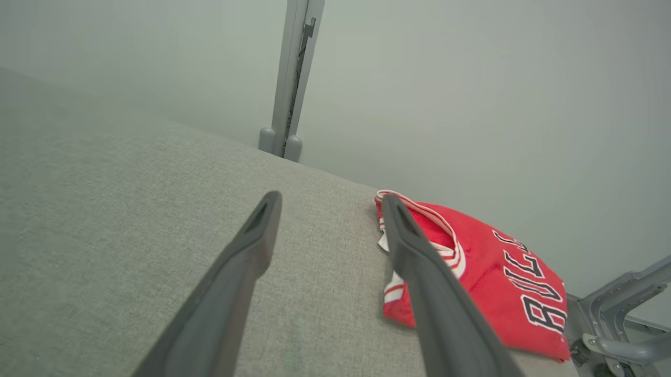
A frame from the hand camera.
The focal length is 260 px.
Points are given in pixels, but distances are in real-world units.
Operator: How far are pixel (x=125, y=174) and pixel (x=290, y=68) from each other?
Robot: Approx. 388 millimeters
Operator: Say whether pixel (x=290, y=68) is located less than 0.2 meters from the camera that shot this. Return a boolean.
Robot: False
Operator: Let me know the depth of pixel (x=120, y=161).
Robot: Approx. 265 millimeters
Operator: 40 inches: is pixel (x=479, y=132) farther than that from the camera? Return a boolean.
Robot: False
